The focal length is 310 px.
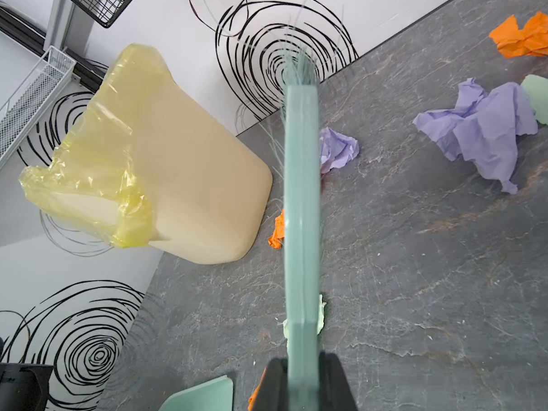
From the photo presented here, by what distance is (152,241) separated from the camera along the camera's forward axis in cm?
45.3

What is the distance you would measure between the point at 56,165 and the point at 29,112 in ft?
1.655

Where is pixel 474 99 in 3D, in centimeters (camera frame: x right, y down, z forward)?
(19.6, -9.7, 27.8)

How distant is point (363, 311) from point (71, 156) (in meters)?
0.339

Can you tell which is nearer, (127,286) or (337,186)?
(337,186)

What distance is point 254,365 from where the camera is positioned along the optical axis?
0.366m

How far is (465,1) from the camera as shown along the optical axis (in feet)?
1.222

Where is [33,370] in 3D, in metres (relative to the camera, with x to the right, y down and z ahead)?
(-0.304, 0.197, 0.424)

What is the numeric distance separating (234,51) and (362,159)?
0.414 metres

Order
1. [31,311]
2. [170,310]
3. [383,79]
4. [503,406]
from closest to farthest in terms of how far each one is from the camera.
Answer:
[503,406]
[383,79]
[170,310]
[31,311]

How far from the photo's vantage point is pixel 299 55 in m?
0.603

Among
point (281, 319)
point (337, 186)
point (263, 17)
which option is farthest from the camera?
point (263, 17)

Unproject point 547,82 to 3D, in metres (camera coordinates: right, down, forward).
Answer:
(0.228, -0.096, 0.231)

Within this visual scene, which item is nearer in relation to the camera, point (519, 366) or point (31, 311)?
point (519, 366)

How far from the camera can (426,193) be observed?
29.2cm

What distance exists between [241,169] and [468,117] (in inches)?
12.71

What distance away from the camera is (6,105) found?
70.8 centimetres

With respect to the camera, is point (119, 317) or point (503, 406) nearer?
point (503, 406)

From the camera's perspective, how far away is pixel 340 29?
1.736 feet

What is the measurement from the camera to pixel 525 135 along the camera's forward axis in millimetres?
243

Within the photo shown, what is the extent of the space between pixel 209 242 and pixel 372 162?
25.6 cm

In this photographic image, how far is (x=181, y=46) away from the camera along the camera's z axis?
27.04 inches

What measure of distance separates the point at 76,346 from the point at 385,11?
0.888 meters
